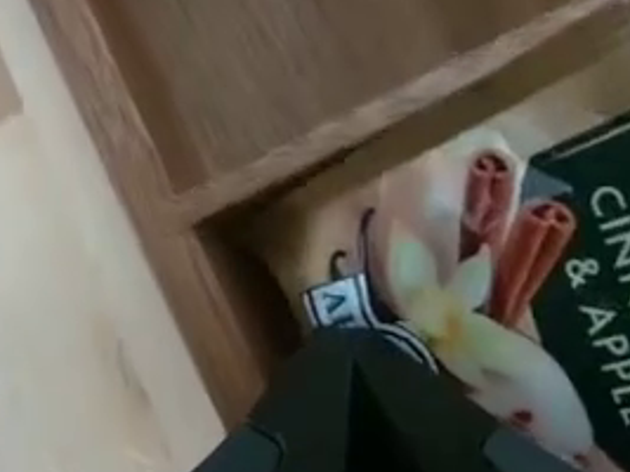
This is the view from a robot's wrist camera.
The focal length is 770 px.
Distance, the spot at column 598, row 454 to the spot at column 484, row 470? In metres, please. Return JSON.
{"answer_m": 0.033}
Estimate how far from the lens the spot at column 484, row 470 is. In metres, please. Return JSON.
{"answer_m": 0.067}
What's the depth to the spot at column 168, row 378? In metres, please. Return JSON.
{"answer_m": 0.155}
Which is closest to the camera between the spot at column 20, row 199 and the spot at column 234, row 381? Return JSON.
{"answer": "spot at column 234, row 381"}
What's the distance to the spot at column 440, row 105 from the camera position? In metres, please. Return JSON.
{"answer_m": 0.103}
